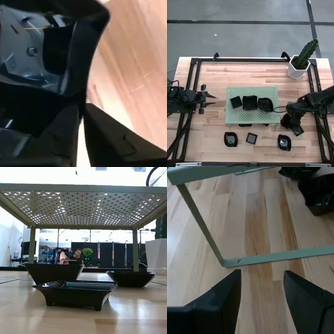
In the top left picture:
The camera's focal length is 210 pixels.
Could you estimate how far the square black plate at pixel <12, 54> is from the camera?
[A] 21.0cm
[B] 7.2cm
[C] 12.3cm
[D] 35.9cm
C
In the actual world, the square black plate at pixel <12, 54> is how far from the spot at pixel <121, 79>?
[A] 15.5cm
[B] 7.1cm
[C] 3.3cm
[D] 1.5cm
B
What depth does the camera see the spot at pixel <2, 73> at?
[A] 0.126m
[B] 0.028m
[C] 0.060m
A
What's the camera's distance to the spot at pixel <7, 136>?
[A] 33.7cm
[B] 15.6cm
B
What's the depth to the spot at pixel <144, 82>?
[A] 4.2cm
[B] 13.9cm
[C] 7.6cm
B
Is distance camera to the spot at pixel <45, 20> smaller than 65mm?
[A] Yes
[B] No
B
